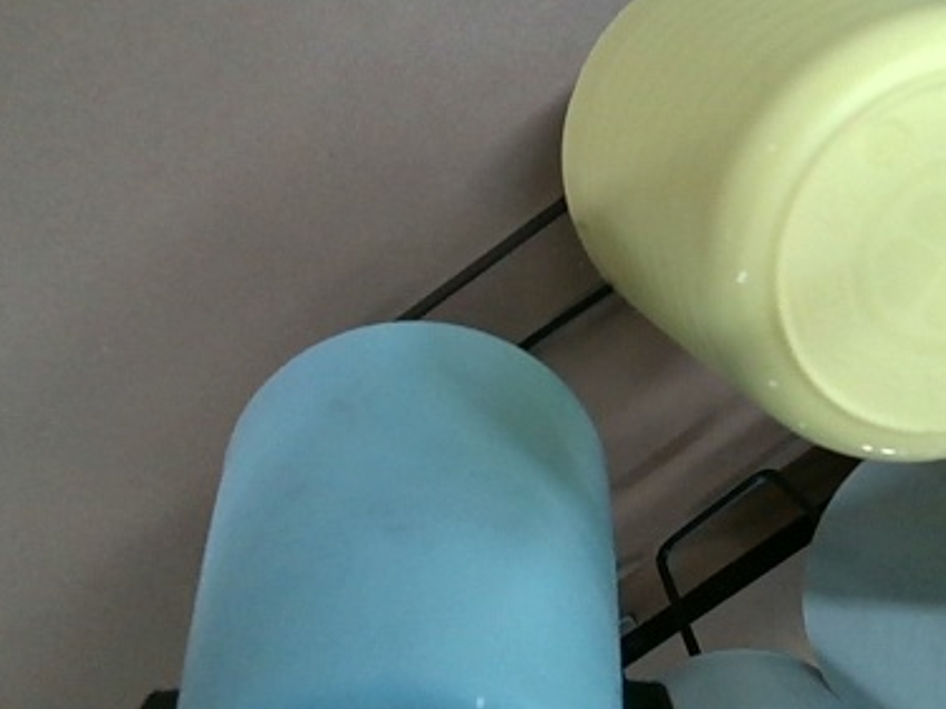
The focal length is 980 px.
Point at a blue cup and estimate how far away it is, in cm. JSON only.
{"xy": [397, 649], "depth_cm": 11.7}
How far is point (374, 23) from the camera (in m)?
0.259
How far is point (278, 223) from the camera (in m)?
0.274
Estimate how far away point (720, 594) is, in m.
0.304
